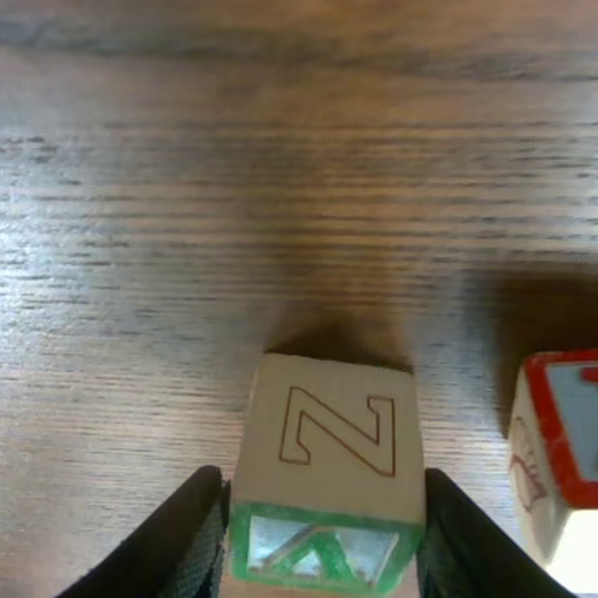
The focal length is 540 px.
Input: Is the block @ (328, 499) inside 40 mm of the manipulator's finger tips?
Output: yep
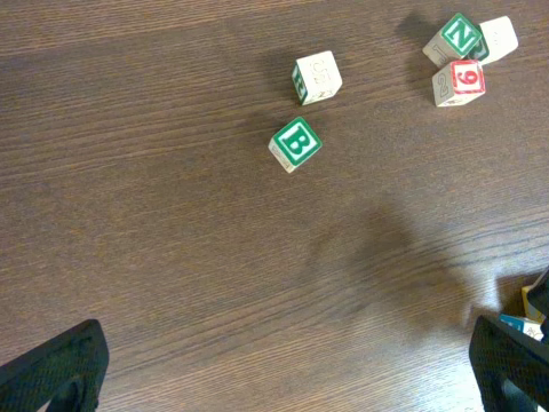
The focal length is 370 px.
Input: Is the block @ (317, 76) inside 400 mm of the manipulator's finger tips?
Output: yep
